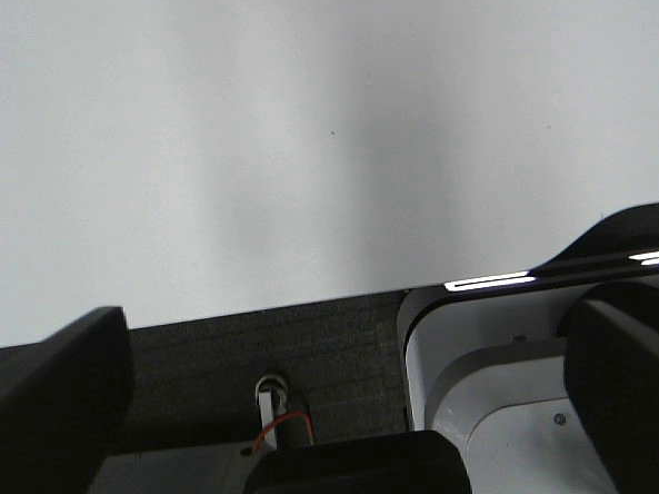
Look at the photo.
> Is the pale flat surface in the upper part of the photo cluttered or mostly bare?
The pale flat surface is mostly bare, with only a few tiny dark specks.
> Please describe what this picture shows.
The picture shows a large, pale, flat surface above a strip of dark grey textured material, with a white object with rounded edges at the lower right, a reddish-orange wire near the bottom, and dark, blurred shapes at the edges.
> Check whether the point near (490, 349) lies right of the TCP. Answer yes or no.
yes
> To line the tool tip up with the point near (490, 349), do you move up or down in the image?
down
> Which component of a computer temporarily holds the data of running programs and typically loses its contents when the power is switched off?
Random-access memory (RAM)
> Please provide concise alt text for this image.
A wrist-mounted camera view of a plain pale surface beside a dark floor-like area and white rounded equipment.
